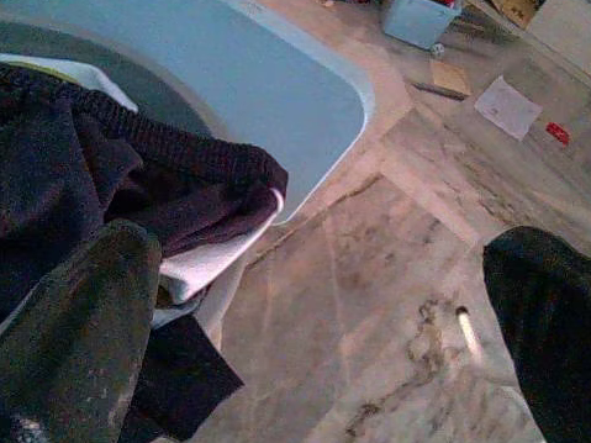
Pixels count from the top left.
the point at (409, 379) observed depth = 101 cm
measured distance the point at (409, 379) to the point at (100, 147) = 91 cm
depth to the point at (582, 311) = 7 cm
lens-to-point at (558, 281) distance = 8 cm
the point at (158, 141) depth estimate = 29 cm
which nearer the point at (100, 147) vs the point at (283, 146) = The point at (100, 147)
